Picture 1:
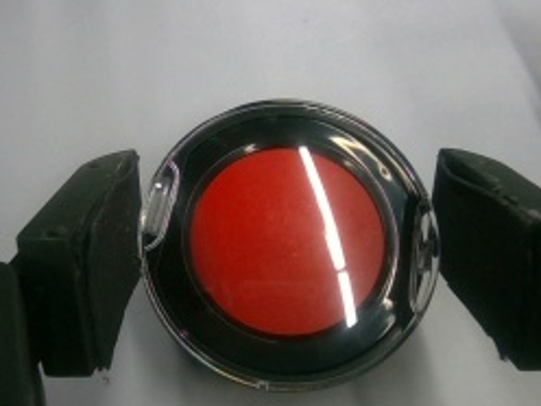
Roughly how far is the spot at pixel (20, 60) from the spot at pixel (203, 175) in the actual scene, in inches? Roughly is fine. 3 inches
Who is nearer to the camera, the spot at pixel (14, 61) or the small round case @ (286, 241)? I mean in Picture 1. The small round case @ (286, 241)
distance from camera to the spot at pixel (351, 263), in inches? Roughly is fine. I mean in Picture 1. 3 inches
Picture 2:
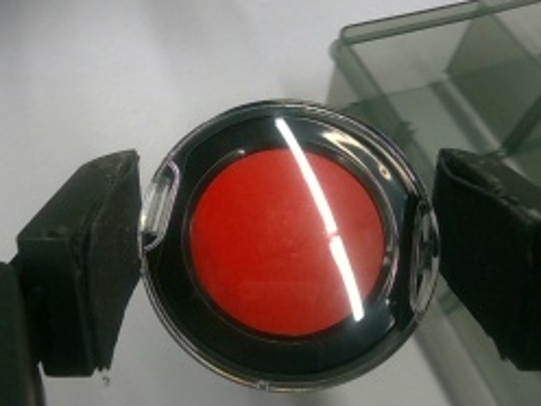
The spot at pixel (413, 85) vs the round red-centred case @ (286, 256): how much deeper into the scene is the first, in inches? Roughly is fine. 5 inches
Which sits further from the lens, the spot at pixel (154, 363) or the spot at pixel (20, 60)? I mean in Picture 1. The spot at pixel (20, 60)
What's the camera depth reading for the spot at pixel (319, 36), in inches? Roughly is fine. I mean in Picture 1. 6 inches
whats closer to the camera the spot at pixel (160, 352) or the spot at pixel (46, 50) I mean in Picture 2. The spot at pixel (160, 352)
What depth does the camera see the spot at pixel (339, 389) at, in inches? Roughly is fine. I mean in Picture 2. 6 inches
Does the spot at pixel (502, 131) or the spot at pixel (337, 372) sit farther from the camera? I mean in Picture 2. The spot at pixel (502, 131)
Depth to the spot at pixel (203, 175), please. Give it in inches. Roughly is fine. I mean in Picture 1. 4 inches
